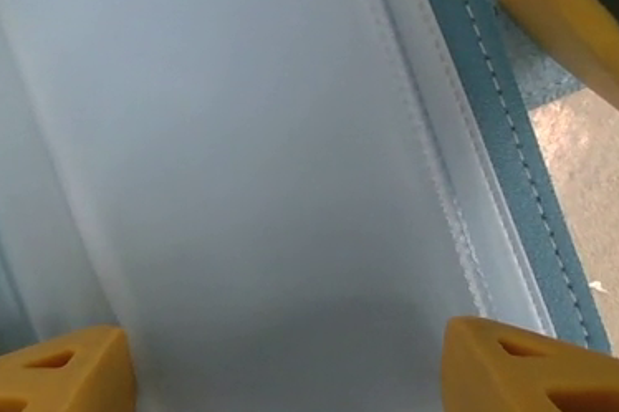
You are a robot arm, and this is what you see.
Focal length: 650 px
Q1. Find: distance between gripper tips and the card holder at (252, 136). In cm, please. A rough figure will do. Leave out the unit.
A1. 3

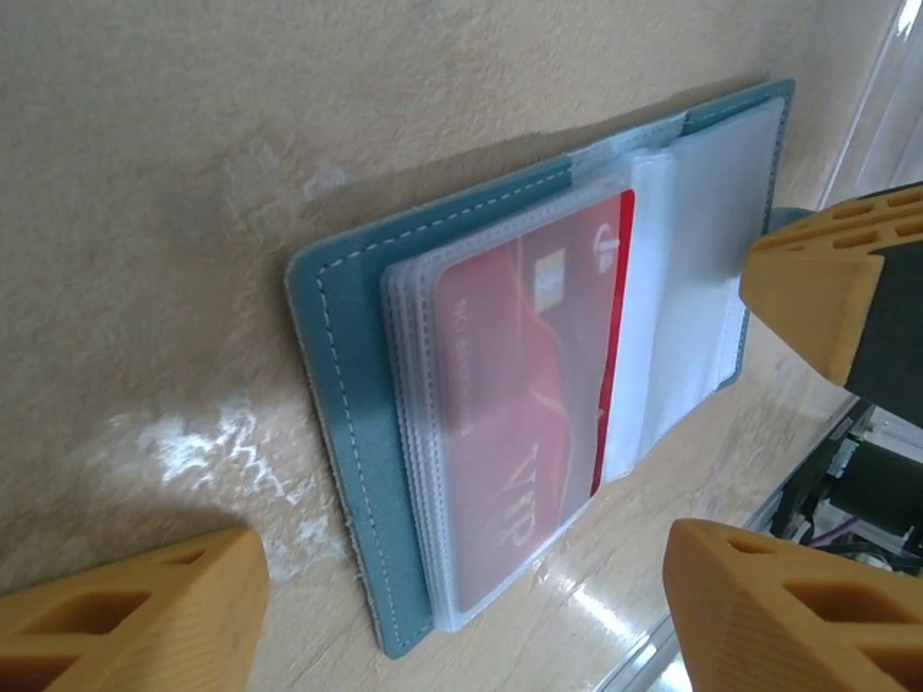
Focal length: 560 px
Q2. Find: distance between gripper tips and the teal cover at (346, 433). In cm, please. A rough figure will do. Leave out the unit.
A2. 3

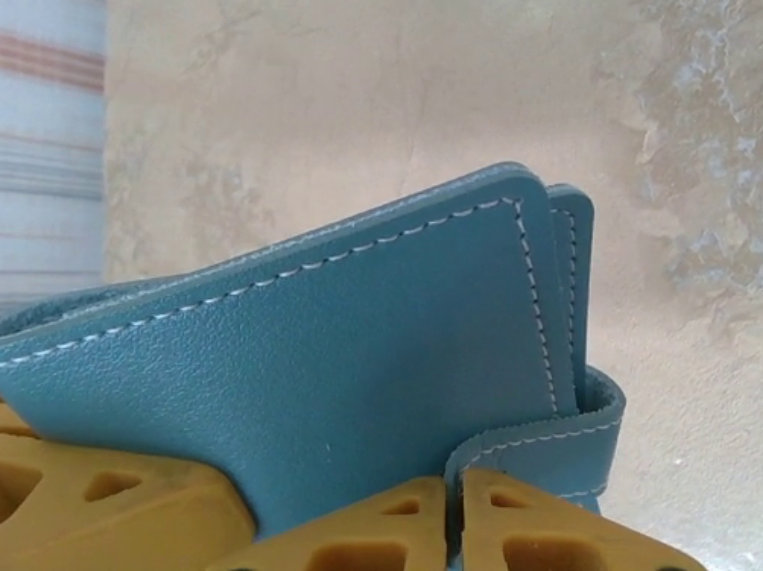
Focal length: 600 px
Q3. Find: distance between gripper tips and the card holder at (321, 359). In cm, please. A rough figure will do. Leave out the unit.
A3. 4

